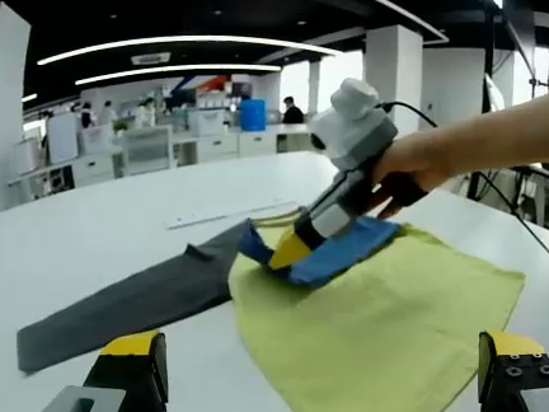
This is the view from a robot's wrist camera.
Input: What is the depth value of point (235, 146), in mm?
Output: ~2510mm
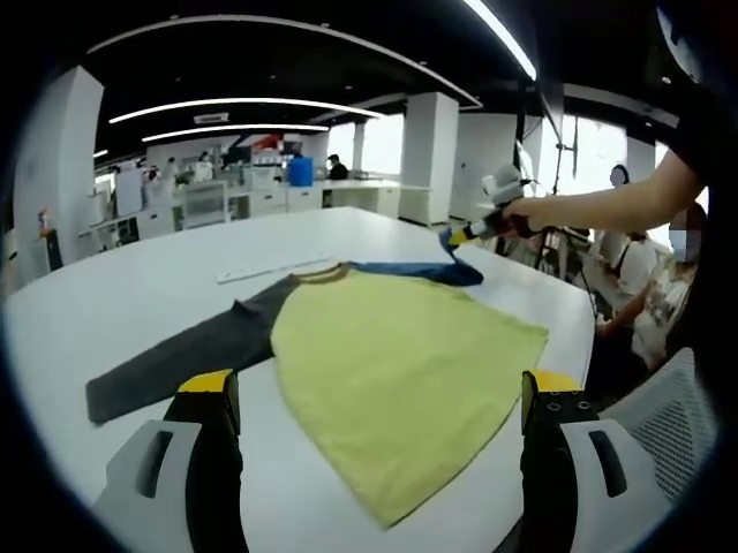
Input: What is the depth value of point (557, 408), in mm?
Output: ~64mm
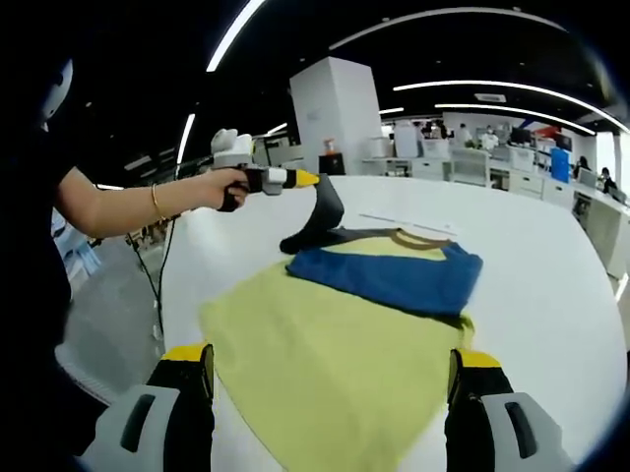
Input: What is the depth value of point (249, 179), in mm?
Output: ~298mm
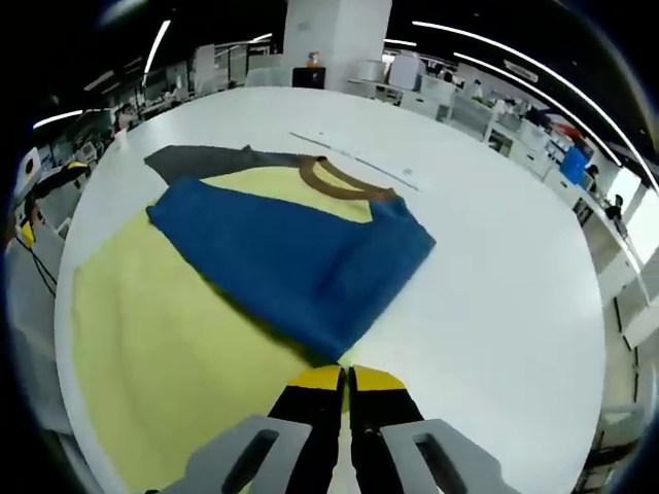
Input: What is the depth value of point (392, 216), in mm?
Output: ~219mm
